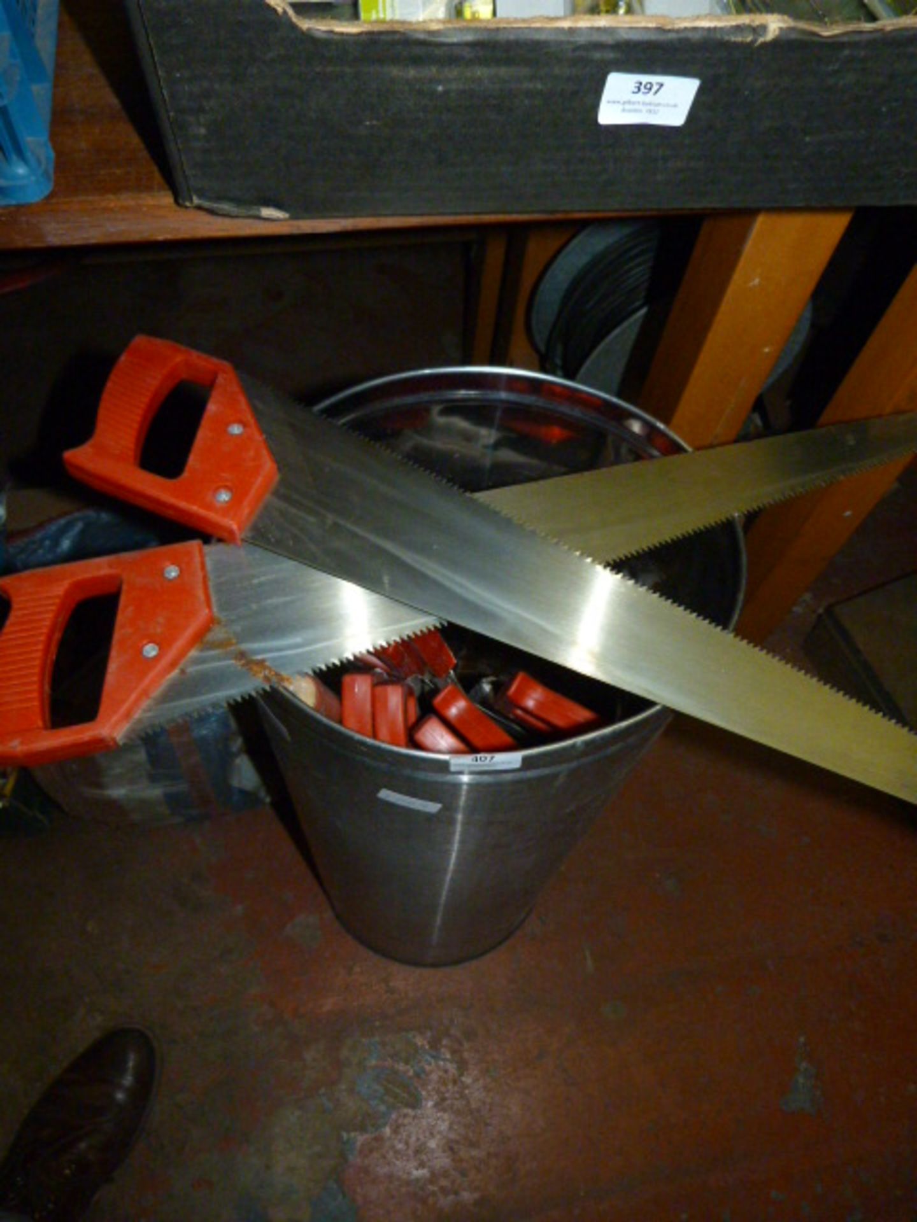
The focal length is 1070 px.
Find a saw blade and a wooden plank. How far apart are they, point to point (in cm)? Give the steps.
Saw blade: pixel (273, 632), depth: about 55.0 cm
Wooden plank: pixel (736, 317), depth: about 70.0 cm
Difference across the image: about 34.4 cm
Depth difference = 70.0 - 55.0 = 15.0 cm
Total distance = sqrt(difference across the image^2 + depth difference^2) = sqrt(34.4^2 + 15.0^2) = 37.5 cm
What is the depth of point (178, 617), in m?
0.532
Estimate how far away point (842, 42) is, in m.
0.484
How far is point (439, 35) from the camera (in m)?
0.467
